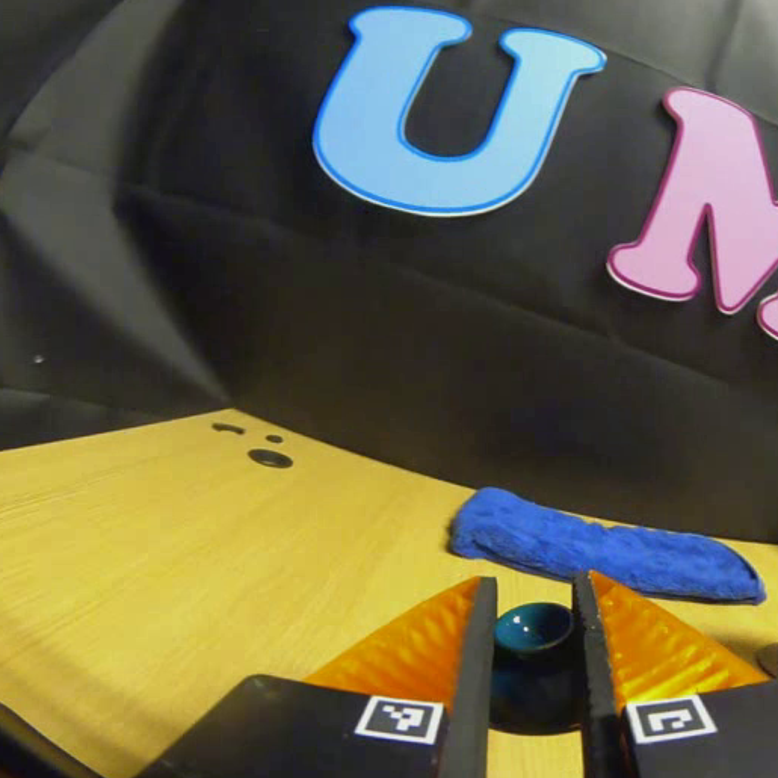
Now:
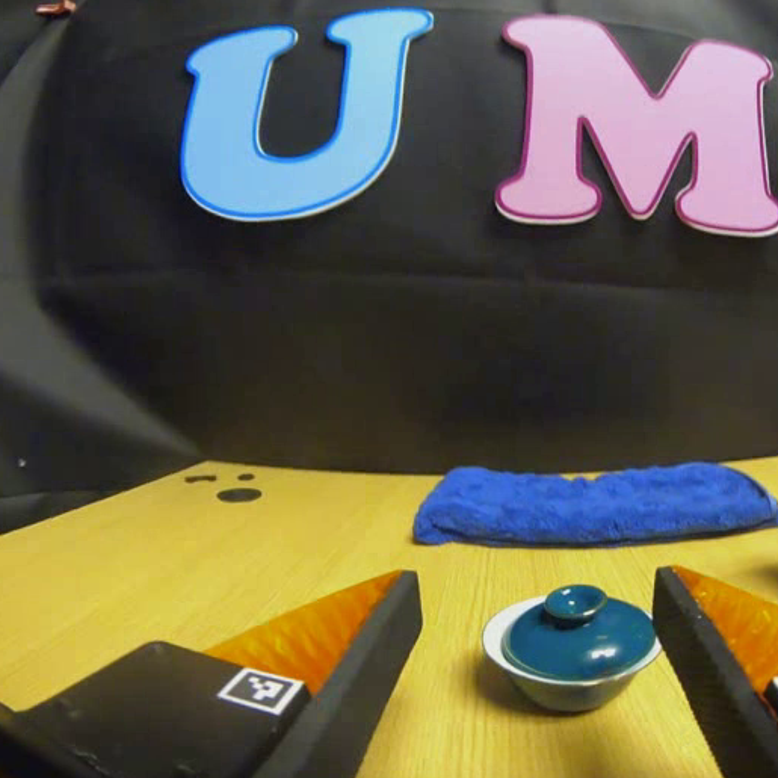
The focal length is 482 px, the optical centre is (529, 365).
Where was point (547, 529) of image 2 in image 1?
[575, 567]
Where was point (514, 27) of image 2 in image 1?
[675, 96]
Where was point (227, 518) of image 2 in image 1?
[262, 484]
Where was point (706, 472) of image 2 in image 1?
[707, 545]
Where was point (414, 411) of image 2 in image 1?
[463, 425]
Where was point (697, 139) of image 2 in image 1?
out of view
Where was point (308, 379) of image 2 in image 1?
[372, 369]
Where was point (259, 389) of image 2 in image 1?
[318, 362]
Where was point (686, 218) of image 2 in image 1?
[763, 323]
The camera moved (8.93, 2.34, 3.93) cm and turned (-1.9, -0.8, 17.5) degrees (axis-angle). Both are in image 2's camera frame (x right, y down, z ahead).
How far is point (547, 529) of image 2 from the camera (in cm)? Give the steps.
Match in image 1: (575, 567)
Lens distortion: too large to triangulate
Depth by eye ≈ 37.4 cm
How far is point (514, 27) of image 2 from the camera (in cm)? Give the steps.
Match in image 1: (675, 96)
Lens distortion: too large to triangulate
Depth by eye ≈ 47.8 cm
